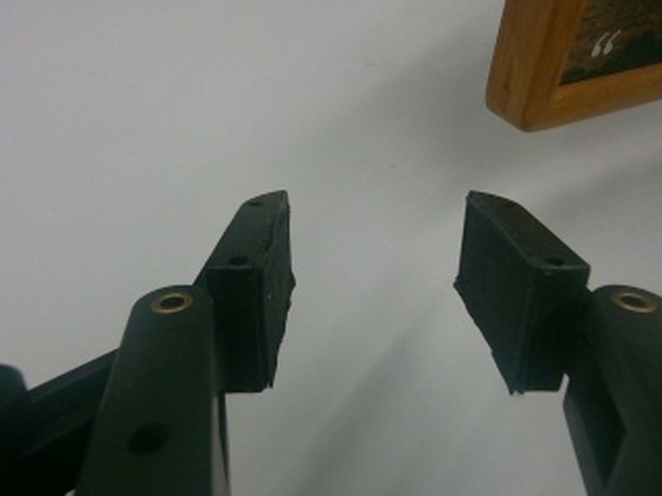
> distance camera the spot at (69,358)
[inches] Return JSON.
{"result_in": 6}
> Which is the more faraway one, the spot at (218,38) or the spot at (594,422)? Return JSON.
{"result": "spot at (218,38)"}
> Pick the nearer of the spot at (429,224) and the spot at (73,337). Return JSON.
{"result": "spot at (73,337)"}
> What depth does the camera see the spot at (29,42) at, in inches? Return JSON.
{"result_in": 10}
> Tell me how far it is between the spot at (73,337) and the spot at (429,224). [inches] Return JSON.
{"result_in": 5}
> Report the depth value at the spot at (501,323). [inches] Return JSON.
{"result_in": 4}
